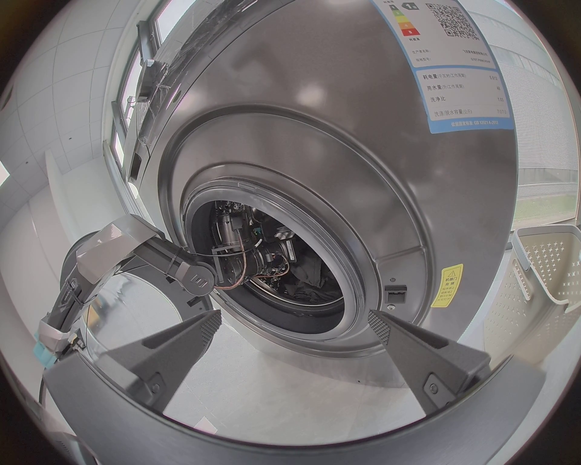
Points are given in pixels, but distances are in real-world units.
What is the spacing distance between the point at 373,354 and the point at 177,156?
40.7cm

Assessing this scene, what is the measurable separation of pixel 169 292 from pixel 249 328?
232 mm

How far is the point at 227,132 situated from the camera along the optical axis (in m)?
0.116

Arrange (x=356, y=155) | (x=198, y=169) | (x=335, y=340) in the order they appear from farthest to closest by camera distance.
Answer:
(x=335, y=340), (x=198, y=169), (x=356, y=155)

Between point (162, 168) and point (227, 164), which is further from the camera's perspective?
point (162, 168)

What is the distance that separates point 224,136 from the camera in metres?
0.120

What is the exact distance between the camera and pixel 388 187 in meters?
0.087

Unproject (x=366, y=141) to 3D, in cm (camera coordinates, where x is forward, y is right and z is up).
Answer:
(7.8, 4.4, 5.2)

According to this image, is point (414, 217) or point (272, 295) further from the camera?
point (272, 295)

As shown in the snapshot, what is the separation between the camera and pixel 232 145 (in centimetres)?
12.2

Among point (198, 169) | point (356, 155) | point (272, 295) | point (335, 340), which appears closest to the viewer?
point (356, 155)

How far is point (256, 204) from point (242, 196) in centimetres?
1.7

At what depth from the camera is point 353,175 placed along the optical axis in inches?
3.75

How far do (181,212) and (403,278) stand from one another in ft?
1.028

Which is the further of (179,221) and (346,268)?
(179,221)

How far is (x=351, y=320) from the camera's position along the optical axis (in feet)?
0.584

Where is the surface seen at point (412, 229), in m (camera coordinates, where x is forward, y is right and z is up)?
(0.093, 0.085, 0.002)

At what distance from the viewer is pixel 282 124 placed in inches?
3.71

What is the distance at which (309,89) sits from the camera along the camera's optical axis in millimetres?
74

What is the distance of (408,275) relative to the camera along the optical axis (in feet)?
0.372

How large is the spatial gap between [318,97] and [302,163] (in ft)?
0.150

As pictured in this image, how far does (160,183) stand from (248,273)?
212mm

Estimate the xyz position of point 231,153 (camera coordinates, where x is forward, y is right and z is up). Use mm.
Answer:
(129, -54, 71)
